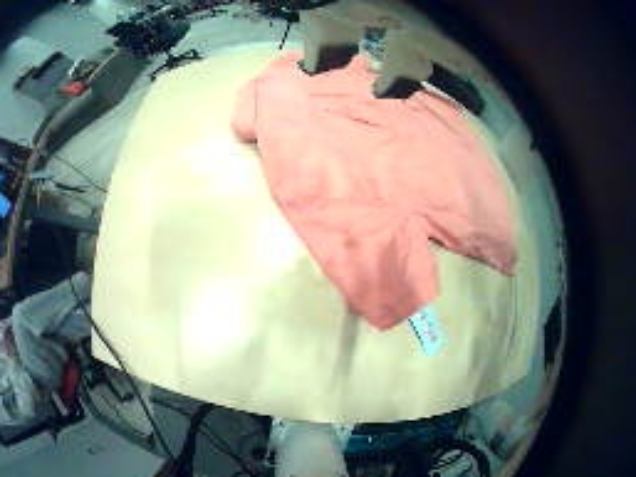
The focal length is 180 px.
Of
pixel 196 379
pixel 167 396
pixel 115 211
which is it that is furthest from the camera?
pixel 167 396

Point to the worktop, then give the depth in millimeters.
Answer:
(211, 282), 205 millimeters

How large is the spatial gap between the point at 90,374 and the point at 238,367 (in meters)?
1.56

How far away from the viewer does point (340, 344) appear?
0.21m

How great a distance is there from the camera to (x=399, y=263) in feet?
0.71

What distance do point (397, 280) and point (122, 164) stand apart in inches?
19.94

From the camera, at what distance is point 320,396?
19.2 centimetres

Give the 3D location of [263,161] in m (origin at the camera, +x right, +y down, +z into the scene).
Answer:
(-0.063, -0.103, 0.237)

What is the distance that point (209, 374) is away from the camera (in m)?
0.17

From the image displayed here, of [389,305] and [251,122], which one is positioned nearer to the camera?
[389,305]

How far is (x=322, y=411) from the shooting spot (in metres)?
0.19

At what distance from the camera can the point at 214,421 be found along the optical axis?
25.3 centimetres

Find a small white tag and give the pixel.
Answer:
[429,329]

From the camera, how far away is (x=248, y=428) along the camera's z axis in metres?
0.28

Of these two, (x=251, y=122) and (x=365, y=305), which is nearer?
(x=365, y=305)

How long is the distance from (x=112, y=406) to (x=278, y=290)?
1.92 metres

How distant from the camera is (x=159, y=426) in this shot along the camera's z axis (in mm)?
200

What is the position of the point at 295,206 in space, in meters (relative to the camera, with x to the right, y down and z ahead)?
(-0.026, -0.040, 0.236)

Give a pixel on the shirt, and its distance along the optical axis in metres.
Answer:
(379,179), 0.264 metres

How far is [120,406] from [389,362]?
189.3cm
